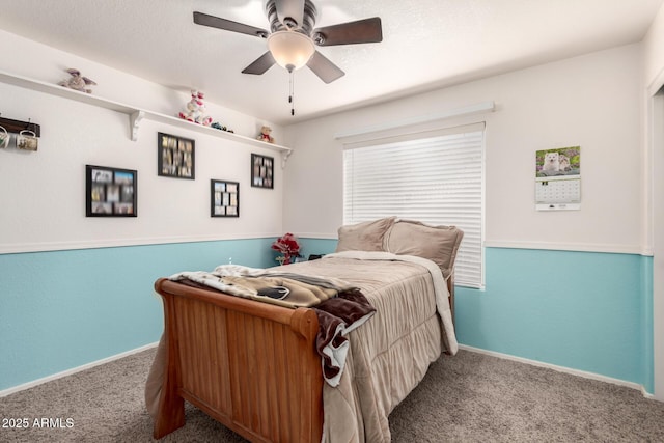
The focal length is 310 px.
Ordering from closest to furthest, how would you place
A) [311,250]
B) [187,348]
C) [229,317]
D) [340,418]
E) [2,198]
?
[340,418], [229,317], [187,348], [2,198], [311,250]

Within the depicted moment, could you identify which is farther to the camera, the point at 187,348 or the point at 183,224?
the point at 183,224

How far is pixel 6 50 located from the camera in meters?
2.12

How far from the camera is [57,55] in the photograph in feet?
7.68

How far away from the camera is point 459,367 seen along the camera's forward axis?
2500 mm

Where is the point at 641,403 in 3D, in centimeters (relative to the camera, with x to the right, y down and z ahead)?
(200, 117, 203)

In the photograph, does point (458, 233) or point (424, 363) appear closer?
point (424, 363)

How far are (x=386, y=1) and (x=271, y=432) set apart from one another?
228 cm

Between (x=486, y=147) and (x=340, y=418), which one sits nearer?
(x=340, y=418)

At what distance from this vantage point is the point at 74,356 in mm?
2402

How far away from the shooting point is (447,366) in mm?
2508

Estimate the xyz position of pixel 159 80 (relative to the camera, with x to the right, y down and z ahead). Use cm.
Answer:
(-157, -128, 285)

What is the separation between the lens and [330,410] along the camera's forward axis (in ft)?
3.84

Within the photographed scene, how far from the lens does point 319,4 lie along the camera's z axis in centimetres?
180

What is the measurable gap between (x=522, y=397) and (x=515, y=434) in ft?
1.47

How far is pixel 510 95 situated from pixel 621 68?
703mm

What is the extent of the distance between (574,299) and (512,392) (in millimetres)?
908

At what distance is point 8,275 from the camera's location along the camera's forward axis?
83.8 inches

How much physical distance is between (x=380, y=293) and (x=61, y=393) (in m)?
2.25

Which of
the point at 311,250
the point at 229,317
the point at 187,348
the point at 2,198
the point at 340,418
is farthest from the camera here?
the point at 311,250

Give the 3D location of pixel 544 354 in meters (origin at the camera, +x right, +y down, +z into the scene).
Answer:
(1.71, 1.07, 2.53)

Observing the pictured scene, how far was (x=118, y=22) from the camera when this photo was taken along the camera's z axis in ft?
6.62

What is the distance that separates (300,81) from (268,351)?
2.35 meters
